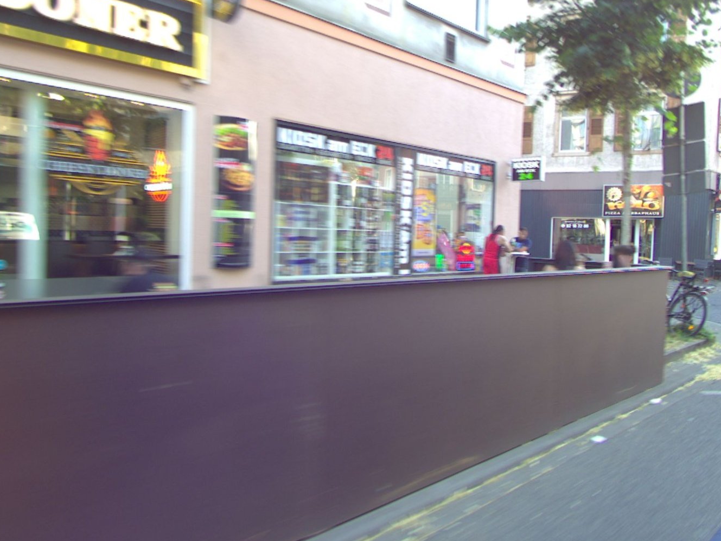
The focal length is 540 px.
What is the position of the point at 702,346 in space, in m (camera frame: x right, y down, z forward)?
(4.72, 1.00, 7.92)

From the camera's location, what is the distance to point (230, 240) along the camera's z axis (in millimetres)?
7079

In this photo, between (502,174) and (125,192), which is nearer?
(125,192)

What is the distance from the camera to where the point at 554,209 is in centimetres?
2445

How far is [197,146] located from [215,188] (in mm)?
563

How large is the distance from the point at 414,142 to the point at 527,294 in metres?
6.11

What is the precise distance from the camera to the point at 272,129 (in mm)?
7521

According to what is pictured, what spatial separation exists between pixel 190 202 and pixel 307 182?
209 centimetres

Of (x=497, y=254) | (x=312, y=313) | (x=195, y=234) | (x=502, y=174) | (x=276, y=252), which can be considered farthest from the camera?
(x=502, y=174)

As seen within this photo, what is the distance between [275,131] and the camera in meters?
7.56

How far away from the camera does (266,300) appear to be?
7692 mm

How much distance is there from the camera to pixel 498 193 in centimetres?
1173

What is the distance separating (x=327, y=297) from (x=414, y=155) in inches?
123

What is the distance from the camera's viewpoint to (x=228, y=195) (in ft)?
22.9

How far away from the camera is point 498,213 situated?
38.7ft

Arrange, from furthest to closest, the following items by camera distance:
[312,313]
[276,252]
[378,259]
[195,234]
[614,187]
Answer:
[614,187] > [378,259] > [312,313] > [276,252] > [195,234]

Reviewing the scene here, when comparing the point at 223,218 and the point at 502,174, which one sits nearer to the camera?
the point at 223,218

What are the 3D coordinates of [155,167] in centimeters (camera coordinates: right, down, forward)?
(-330, -160, 838)

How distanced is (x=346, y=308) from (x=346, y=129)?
279 centimetres

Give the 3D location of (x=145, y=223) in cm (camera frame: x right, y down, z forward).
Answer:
(-354, -74, 862)

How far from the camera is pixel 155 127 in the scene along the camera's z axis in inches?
329

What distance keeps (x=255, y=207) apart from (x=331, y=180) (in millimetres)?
1498

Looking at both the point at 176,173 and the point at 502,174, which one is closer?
the point at 176,173
